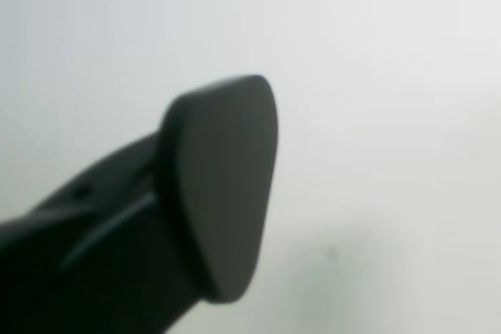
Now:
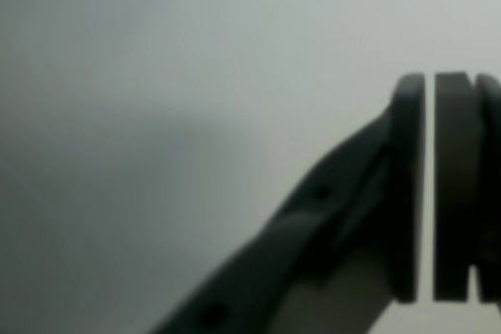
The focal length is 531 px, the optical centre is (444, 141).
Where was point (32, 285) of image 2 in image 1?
out of view
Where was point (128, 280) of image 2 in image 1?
out of view
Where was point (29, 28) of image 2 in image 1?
out of view
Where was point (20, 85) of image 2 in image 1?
out of view
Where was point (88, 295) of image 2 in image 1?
out of view
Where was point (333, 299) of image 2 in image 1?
on the gripper
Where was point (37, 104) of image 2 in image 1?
out of view
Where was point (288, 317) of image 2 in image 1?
on the gripper
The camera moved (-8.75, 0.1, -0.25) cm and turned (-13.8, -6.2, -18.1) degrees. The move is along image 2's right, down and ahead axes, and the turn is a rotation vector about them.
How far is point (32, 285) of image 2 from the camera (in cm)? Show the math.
In image 1: out of view, so can't triangulate
Estimated depth ≈ 30.6 cm
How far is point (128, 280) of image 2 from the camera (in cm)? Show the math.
In image 1: out of view, so can't triangulate
Estimated depth ≈ 28.6 cm
